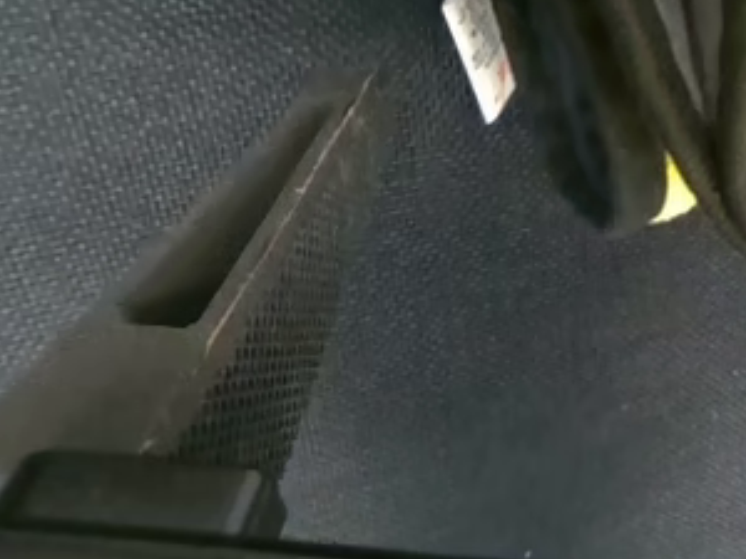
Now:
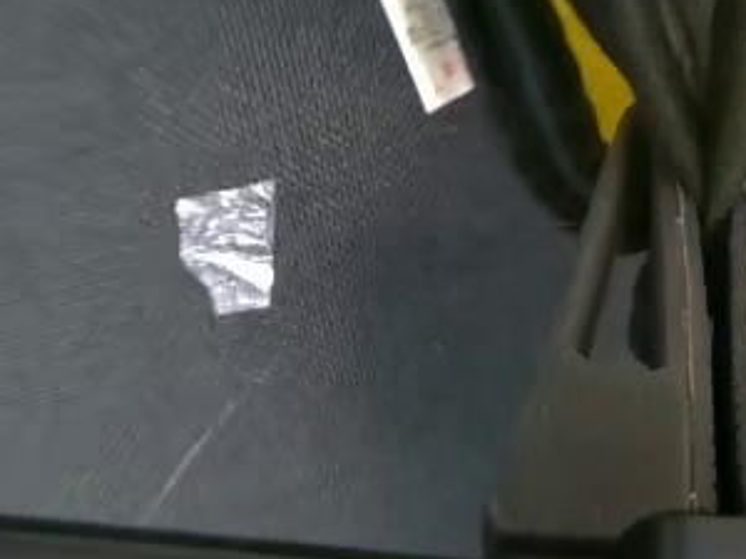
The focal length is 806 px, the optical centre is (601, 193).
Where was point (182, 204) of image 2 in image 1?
hidden
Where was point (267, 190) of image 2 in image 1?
hidden
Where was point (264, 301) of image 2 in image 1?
hidden
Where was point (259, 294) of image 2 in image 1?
hidden
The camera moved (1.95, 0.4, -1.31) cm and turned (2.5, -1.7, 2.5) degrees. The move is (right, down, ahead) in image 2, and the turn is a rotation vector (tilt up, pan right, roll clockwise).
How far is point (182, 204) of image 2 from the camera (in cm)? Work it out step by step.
Same point in image 1: hidden, so can't triangulate
Depth ≈ 14.3 cm
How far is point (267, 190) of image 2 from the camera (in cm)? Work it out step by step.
Same point in image 1: hidden, so can't triangulate
Depth ≈ 14.9 cm
